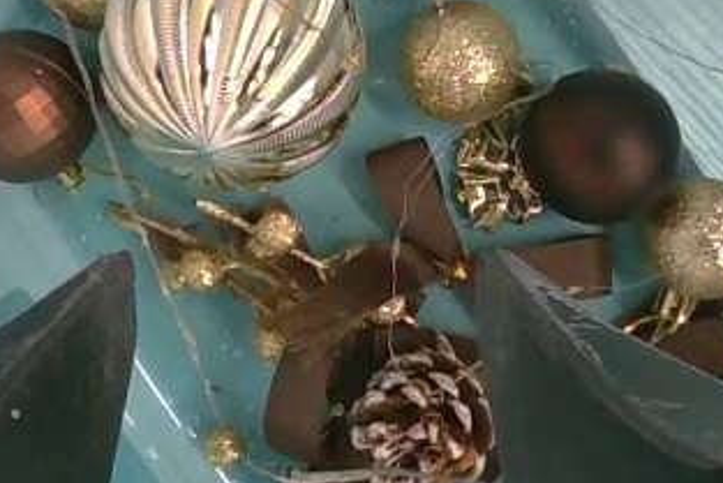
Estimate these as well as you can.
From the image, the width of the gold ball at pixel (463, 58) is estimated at 4 cm.
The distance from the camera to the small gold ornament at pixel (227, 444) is 30 cm.
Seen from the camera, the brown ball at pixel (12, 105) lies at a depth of 26 cm.
